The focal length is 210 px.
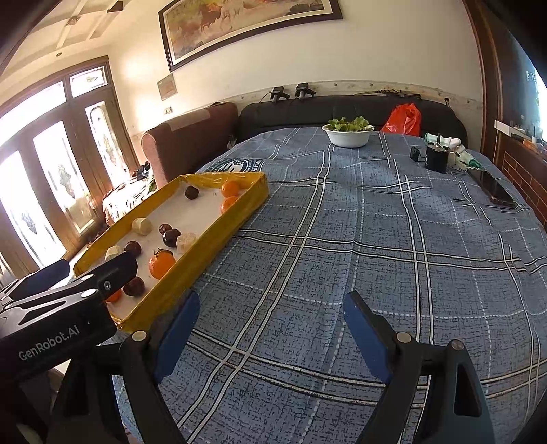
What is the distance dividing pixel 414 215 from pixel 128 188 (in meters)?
2.618

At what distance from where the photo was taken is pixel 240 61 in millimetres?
1440

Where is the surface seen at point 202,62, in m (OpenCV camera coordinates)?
(-0.704, -1.794, 1.535)

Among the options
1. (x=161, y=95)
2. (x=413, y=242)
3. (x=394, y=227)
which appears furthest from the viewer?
(x=161, y=95)

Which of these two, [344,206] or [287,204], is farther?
[287,204]

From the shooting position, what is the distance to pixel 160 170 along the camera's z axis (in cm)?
128.9

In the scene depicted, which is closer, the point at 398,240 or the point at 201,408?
the point at 201,408

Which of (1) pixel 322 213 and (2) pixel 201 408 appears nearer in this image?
(2) pixel 201 408

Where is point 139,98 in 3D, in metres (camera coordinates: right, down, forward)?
(-1.860, -1.947, 2.061)

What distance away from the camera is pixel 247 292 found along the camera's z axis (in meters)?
0.212

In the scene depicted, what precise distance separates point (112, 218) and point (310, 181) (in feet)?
9.056

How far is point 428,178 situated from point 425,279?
259mm

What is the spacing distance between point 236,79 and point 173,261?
2045mm

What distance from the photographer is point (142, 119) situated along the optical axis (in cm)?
230.3

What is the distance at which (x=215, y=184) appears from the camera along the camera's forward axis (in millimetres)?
414

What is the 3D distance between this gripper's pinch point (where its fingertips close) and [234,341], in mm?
78

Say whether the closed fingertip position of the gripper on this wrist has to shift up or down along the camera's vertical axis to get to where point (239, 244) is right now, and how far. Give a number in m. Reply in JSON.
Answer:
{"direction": "up", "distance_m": 0.025}

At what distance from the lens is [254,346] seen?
0.532 feet

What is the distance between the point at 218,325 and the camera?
0.185 meters

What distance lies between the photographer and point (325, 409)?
108 millimetres

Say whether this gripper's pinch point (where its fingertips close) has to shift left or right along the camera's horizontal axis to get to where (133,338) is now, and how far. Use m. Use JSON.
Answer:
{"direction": "left", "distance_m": 0.057}

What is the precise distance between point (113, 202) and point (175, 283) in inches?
97.53

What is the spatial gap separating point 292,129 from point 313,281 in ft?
2.256

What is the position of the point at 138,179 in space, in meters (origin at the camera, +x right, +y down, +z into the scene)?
(-1.612, -0.685, 2.137)

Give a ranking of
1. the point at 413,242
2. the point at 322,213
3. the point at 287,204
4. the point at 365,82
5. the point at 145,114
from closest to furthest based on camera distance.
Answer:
the point at 413,242, the point at 322,213, the point at 287,204, the point at 365,82, the point at 145,114

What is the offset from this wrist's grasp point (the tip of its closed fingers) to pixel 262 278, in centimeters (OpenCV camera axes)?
(-1.0, 1.0, 9.6)

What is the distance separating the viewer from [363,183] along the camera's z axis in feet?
1.137
